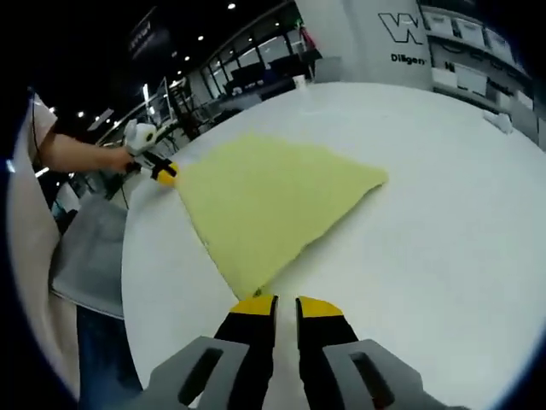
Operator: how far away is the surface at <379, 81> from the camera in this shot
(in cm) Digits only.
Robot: 171.4
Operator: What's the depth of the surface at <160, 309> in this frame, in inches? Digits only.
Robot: 6.2
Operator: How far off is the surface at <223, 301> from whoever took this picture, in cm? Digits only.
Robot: 15.1
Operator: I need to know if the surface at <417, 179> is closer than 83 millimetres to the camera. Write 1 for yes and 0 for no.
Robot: 0
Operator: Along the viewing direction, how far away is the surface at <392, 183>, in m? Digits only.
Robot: 0.190
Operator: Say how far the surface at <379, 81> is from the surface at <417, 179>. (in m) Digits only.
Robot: 2.601
